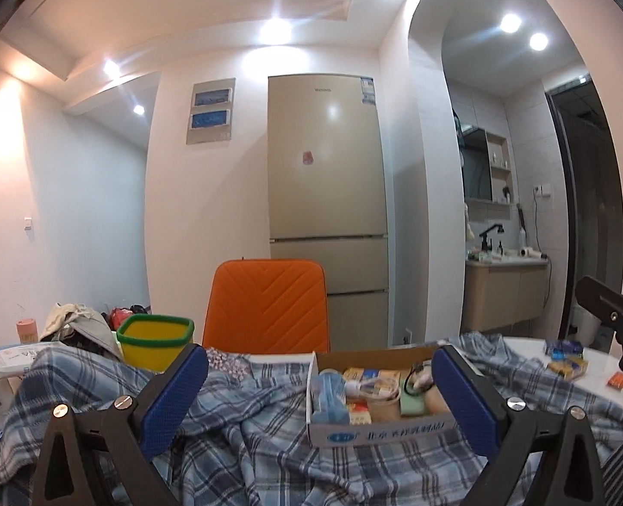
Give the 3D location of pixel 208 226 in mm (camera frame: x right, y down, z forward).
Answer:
(-643, -172, 1563)

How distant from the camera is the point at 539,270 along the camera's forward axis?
4.184 ft

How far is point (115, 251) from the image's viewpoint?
2.559m

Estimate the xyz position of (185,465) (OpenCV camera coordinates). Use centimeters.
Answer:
(-12.2, 19.8, 16.8)

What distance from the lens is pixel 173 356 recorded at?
13.74 inches

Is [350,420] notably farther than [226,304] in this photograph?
No

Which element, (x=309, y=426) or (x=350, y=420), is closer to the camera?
(x=309, y=426)

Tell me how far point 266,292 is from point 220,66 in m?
1.761

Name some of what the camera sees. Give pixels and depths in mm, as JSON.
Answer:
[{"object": "orange chair", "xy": [268, 309], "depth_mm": 709}, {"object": "blue plaid shirt", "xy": [250, 447], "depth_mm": 219}, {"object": "cardboard box", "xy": [380, 432], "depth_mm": 229}]

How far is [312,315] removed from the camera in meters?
0.672

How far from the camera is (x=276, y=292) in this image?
713 millimetres

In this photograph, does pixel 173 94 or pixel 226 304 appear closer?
pixel 226 304

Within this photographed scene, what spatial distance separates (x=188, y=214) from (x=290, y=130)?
881 millimetres

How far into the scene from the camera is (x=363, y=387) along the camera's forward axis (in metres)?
0.301

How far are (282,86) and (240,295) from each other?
0.961 m

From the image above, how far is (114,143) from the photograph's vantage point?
2.441 m

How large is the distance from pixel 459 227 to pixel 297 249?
844 mm

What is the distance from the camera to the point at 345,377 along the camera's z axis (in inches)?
14.11
